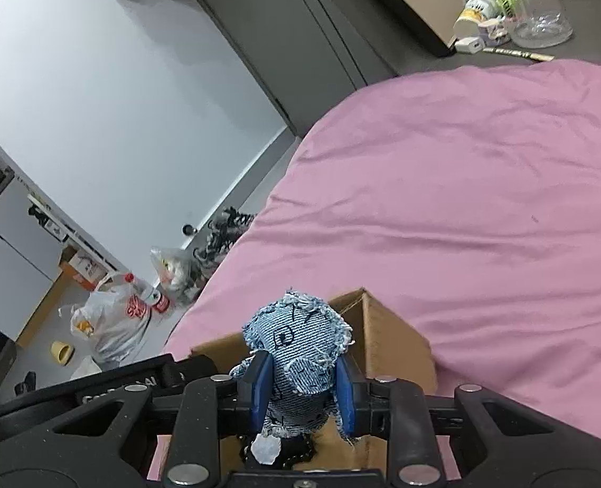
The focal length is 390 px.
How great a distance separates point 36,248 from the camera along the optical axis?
204.2 cm

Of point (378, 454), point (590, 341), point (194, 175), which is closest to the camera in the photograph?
point (378, 454)

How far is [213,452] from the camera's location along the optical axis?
6.1cm

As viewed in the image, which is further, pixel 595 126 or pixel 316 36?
pixel 316 36

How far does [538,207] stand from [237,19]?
4.623 feet

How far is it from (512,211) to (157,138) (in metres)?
1.28

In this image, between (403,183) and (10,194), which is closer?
(403,183)

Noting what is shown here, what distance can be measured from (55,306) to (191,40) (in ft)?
5.81

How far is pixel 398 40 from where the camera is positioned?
2.128 feet

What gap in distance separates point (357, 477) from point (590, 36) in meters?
0.72

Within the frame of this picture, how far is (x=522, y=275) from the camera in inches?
10.40

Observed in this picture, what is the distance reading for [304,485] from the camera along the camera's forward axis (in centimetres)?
5.4

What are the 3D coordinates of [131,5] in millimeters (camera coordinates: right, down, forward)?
(-612, -875, 1149)

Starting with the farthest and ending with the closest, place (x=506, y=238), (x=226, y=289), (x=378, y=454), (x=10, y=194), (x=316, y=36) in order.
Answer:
1. (x=10, y=194)
2. (x=316, y=36)
3. (x=226, y=289)
4. (x=506, y=238)
5. (x=378, y=454)

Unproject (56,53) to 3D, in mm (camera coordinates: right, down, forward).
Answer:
(-806, -646, 1014)

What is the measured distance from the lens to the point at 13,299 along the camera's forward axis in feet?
6.45

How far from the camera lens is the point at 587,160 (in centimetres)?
29.1

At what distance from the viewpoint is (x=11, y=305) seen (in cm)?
196.2

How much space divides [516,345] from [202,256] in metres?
1.15

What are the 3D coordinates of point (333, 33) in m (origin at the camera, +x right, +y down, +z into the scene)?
(0.106, -0.696, 1.168)

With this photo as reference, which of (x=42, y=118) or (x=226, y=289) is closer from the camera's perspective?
(x=226, y=289)

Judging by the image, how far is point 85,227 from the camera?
3.913 feet

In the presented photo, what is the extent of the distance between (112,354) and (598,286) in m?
1.48
